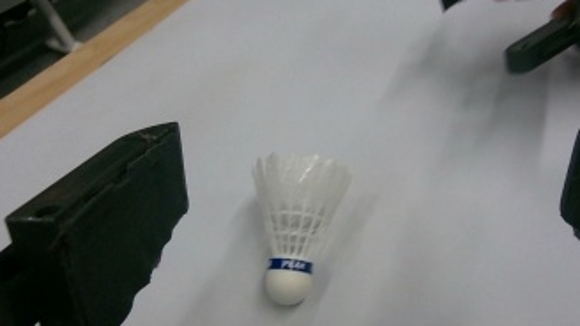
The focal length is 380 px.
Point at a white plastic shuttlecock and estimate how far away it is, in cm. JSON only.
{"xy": [303, 181], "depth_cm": 22.2}
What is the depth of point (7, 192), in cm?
29.4
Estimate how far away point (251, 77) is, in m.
0.374
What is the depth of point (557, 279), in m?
0.215
